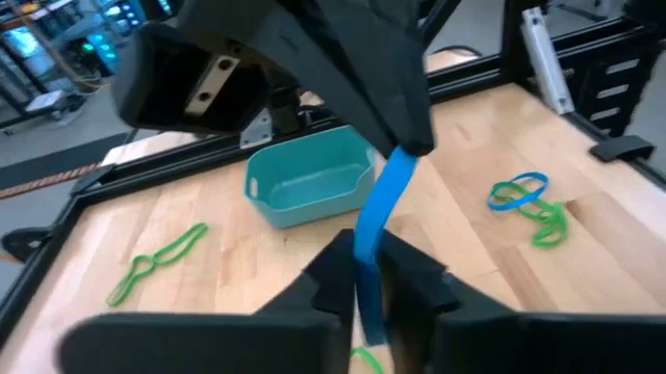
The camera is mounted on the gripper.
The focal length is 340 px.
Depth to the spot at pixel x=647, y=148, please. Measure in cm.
36.4cm or so.
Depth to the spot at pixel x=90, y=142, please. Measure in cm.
294.4cm or so.
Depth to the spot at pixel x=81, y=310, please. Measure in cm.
38.8cm or so.
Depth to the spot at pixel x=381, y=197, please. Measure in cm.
8.5cm or so.
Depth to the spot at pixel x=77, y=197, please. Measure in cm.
53.9cm or so.
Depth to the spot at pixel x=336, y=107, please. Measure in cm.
9.0cm or so.
